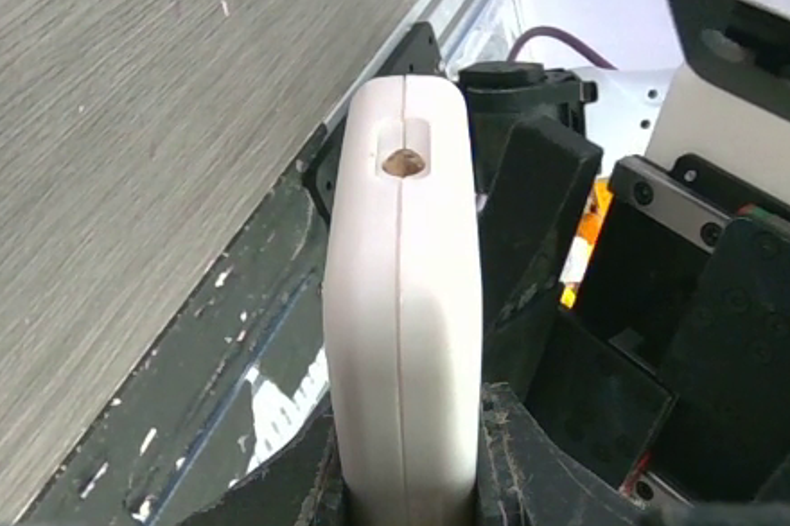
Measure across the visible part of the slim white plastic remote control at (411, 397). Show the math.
Physical size ≈ 1.6 cm
Edges: (333, 397), (478, 397)
Size in the image = 478 − 333 = 145 px
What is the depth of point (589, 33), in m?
0.788
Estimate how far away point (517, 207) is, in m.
0.188
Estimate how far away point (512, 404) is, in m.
0.118
